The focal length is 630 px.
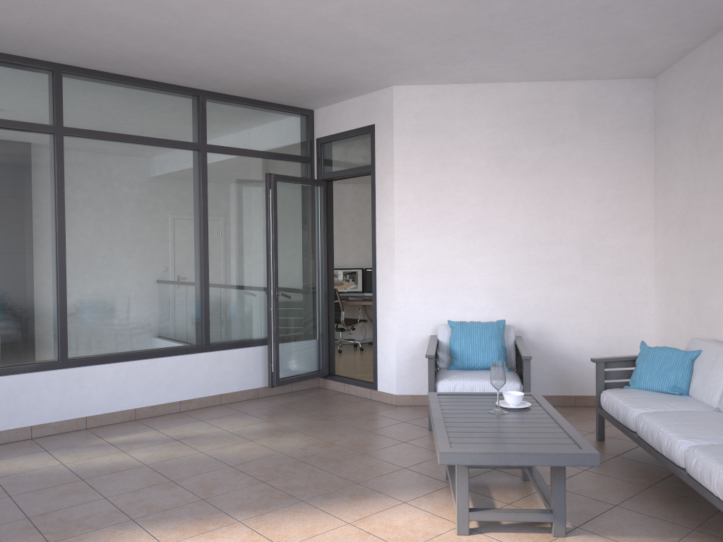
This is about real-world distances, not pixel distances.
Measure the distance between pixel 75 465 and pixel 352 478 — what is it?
1.86 m

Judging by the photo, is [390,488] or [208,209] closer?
[390,488]

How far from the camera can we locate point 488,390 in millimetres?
4797

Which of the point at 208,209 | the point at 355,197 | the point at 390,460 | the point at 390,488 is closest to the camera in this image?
the point at 390,488

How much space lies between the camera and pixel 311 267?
632cm

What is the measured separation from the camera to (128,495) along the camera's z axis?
11.8 feet

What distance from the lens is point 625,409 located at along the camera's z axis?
4.00 metres

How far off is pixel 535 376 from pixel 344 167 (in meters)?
2.69

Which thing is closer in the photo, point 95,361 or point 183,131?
point 95,361

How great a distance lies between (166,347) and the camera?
217 inches

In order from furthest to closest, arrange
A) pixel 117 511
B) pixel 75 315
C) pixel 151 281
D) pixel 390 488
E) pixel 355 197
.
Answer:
pixel 355 197, pixel 151 281, pixel 75 315, pixel 390 488, pixel 117 511

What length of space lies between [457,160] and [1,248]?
3771mm

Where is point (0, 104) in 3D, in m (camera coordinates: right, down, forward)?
(-2.69, -1.24, 4.66)

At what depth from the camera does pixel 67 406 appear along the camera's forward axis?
16.2ft

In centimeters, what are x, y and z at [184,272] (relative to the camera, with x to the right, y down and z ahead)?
(-159, 2, 563)

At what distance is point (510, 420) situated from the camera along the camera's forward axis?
3.35 metres

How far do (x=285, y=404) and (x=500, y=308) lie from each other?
2163 millimetres

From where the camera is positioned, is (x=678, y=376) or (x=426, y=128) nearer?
(x=678, y=376)

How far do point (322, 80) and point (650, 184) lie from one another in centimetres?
302

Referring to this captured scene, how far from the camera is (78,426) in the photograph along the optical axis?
4.99 metres

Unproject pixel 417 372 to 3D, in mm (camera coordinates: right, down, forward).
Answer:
(510, 926, 5684)

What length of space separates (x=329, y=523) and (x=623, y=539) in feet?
4.67

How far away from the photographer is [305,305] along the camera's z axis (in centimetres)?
625
